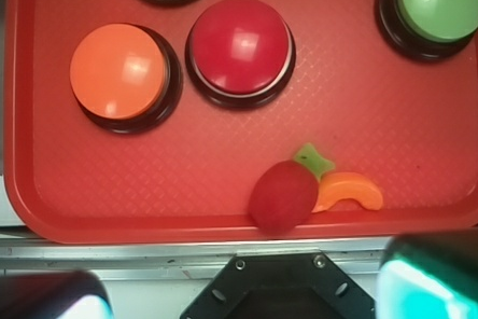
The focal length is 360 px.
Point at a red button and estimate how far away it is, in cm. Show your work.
Position in the image: (239, 44)
Opposite edges: (196, 69), (286, 24)
Apparent size = sqrt((286 - 196)^2 + (69 - 24)^2) = 101 px
True size: about 7.6 cm
Distance from the camera = focal length * true size / apparent size = 360 * 7.6 / 101 = 27.1 cm
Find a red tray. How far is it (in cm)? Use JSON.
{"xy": [423, 128], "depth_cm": 29.2}
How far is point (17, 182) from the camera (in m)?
0.276
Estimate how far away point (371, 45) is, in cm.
29.4
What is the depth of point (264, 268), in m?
0.273
